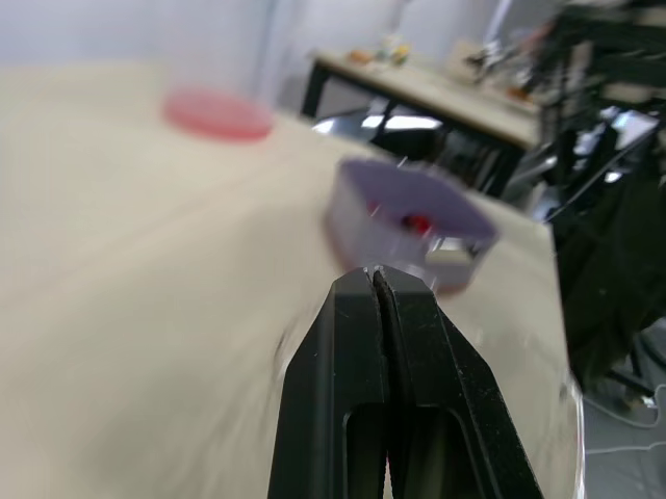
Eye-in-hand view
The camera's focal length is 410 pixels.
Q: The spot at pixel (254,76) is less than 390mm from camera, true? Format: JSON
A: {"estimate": false}
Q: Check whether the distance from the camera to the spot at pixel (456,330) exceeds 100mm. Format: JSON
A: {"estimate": false}
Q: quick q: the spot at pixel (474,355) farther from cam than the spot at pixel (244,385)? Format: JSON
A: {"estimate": false}
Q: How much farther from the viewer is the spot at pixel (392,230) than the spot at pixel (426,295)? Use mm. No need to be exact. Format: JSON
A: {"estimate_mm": 264}
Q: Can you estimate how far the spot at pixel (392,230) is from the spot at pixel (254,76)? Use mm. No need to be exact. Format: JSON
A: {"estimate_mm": 340}
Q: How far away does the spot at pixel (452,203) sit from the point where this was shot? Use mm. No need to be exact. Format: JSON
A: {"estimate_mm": 452}
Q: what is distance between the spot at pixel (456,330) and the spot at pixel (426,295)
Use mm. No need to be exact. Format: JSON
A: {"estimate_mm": 9}
